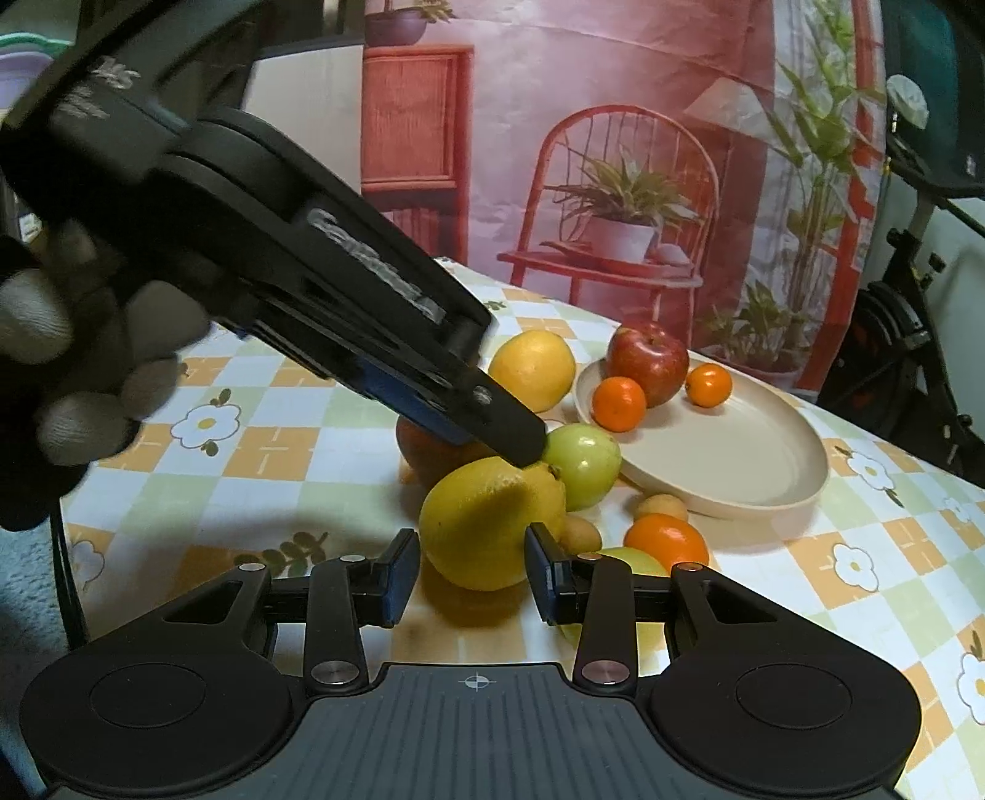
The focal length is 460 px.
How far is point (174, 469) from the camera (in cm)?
25.0
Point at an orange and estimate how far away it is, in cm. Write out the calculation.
Pixel: (617, 401)
Edges: (619, 376), (619, 432)
Size in pixels = 432 − 376 = 56 px
Actual size ≈ 3.7 cm
Distance = focal length × actual size / size in pixels = 460 × 3.7 / 56 = 30.4 cm
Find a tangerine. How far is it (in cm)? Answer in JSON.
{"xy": [709, 381], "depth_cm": 32.2}
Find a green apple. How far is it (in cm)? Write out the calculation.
Pixel: (583, 454)
Edges: (566, 424), (602, 497)
Size in pixels = √((602 − 566)² + (497 − 424)²) = 81 px
Actual size ≈ 4.2 cm
Distance = focal length × actual size / size in pixels = 460 × 4.2 / 81 = 23.9 cm
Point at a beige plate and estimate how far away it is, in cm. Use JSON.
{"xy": [740, 460], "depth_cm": 28.2}
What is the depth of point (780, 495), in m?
0.25
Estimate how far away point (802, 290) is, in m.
0.88
